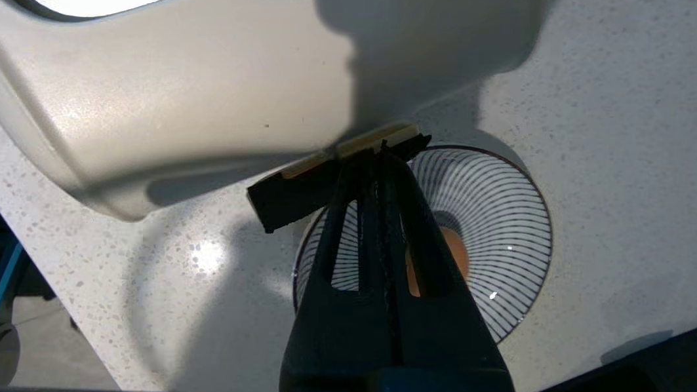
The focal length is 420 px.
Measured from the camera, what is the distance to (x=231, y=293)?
0.287 meters

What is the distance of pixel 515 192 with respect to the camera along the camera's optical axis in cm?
28.5

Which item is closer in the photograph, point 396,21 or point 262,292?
point 396,21

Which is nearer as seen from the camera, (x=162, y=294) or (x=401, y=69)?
(x=401, y=69)

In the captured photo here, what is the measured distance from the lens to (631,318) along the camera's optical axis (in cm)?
38.9

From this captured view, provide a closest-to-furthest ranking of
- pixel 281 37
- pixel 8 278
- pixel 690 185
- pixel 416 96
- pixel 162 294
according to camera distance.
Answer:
1. pixel 281 37
2. pixel 416 96
3. pixel 162 294
4. pixel 690 185
5. pixel 8 278

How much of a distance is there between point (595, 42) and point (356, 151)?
0.244 m

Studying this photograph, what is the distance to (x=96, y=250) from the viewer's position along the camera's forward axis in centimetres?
25.4

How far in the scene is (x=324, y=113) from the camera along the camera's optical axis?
9.3cm

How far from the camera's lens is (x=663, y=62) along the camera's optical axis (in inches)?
11.62

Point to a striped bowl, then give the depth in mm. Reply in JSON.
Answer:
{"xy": [501, 212], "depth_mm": 297}

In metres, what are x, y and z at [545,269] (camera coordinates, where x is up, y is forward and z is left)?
(-0.052, 0.304, -0.138)

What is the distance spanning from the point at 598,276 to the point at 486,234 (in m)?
0.129

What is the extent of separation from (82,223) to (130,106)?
20.5 cm

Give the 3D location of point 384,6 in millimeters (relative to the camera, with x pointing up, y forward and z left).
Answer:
(38, 85, -7)

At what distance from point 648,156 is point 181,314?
0.359 meters

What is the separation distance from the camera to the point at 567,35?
272 mm

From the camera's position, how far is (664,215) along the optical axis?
0.353 m
